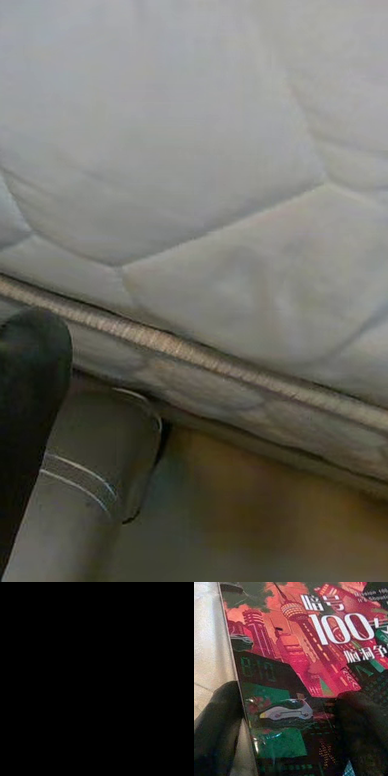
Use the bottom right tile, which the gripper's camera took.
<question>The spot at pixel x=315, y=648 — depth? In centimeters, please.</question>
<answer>It's roughly 12.0 centimeters from the lens.</answer>
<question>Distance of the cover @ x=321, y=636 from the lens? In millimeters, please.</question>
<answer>I'd estimate 125 millimeters.</answer>
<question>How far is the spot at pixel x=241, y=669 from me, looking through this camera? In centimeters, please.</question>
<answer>Close to 9.8 centimeters.</answer>
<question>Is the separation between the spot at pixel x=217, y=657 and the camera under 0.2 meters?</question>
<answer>Yes.</answer>
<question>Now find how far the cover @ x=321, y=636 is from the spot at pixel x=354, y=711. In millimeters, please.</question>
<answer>Roughly 59 millimeters in a straight line.</answer>
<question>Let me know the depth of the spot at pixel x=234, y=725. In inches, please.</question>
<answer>About 3.1 inches from the camera.</answer>
